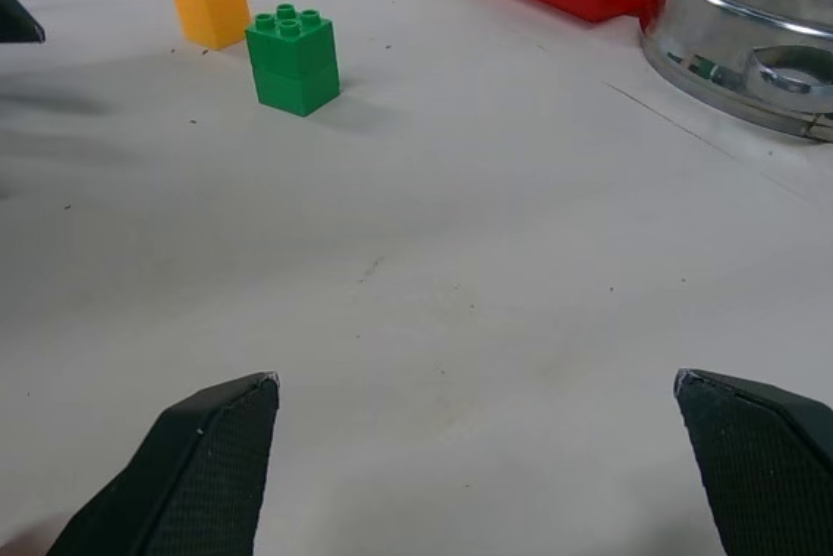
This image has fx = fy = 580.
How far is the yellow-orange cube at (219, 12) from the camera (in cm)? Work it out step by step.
Real size: about 4.2 cm
Endpoints: (176, 12), (250, 12)
Apparent size = 250 - 176 = 74 px
Distance from the camera = focal length * real size / apparent size = 580 * 4.2 / 74 = 32.9 cm
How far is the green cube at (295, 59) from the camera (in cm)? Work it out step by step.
Real size: about 4.2 cm
Endpoints: (251, 65), (336, 55)
Apparent size = sqrt((336 - 251)^2 + (65 - 55)^2) = 86 px
Distance from the camera = focal length * real size / apparent size = 580 * 4.2 / 86 = 28.3 cm
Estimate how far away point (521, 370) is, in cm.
18.4
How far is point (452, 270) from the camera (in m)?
0.218
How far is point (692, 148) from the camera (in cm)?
29.2
